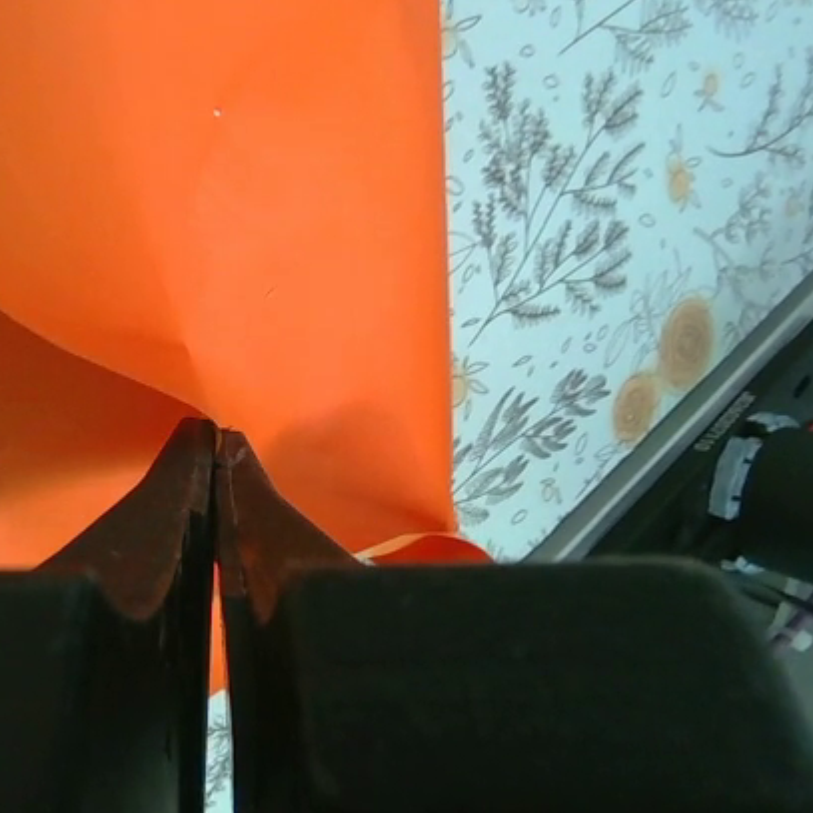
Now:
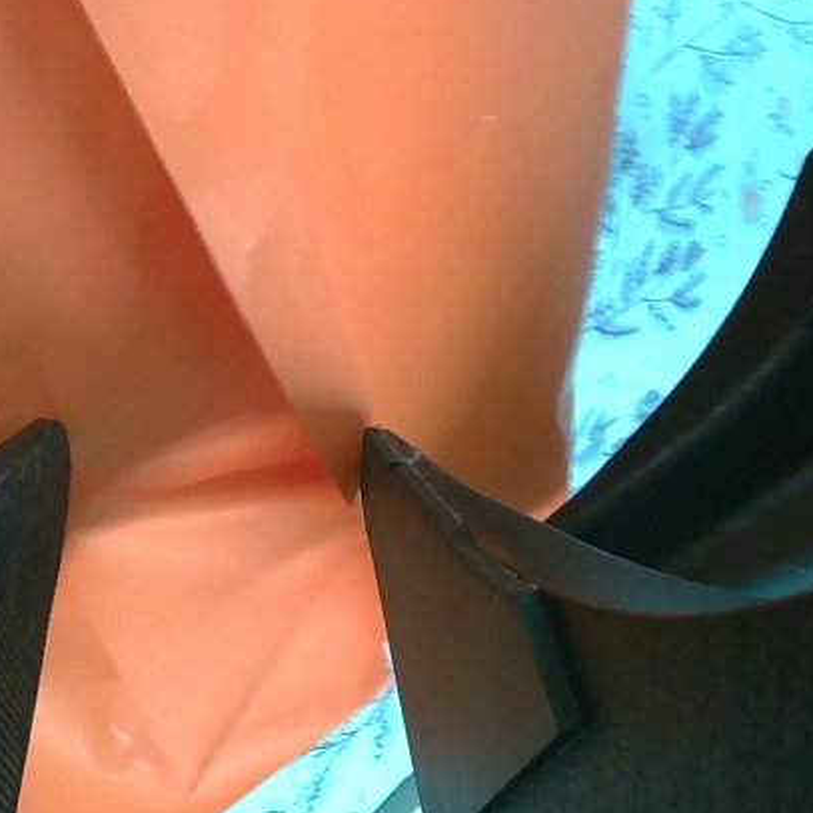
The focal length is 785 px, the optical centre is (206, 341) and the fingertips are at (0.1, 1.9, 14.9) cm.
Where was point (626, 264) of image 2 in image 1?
[540, 245]
